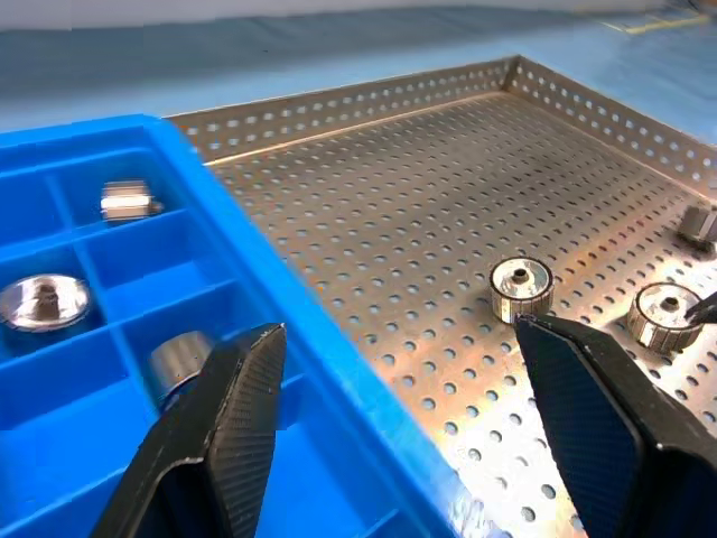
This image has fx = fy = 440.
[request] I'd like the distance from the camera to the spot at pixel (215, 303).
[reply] 19.4 centimetres
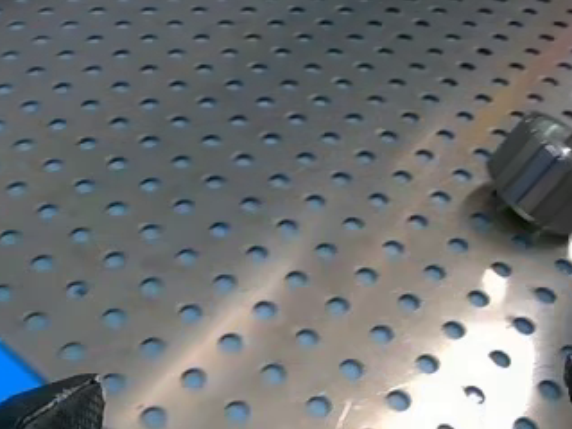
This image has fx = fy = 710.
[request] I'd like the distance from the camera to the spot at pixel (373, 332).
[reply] 19.8 centimetres
